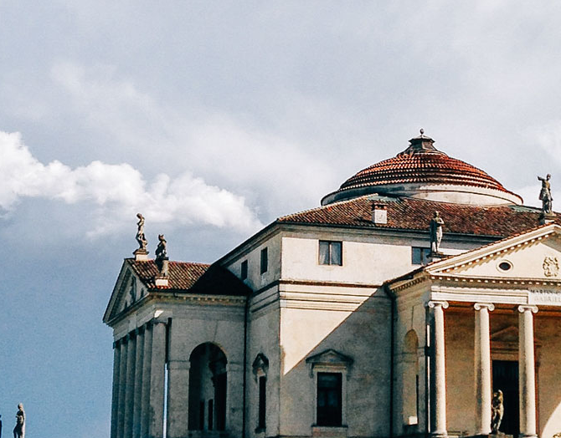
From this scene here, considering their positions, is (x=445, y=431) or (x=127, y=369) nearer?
(x=445, y=431)

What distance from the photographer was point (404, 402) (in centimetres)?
5131

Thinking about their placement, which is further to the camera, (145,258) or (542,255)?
(145,258)

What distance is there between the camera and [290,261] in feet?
172

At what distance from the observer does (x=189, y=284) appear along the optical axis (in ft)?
185

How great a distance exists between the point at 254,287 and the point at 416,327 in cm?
922

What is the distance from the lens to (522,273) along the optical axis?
48927mm

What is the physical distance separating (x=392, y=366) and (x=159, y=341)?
11.3 meters

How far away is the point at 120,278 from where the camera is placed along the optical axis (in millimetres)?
63576

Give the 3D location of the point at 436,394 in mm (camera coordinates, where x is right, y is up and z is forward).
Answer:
(6455, -7309, 46938)

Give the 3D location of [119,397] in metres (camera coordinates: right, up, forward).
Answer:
(-8.94, -9.97, 64.53)

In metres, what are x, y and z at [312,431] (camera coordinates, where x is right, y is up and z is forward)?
(1.42, -9.55, 51.05)

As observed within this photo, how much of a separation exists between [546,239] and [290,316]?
1193cm

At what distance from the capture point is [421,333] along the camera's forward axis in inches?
1979

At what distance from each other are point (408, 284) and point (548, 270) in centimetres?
622

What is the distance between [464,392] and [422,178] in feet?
45.0

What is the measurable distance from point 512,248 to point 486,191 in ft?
42.1

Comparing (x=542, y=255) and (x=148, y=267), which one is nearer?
(x=542, y=255)

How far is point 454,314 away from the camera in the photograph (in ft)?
171

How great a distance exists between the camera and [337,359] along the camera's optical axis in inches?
2043

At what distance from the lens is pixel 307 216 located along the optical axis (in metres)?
53.4
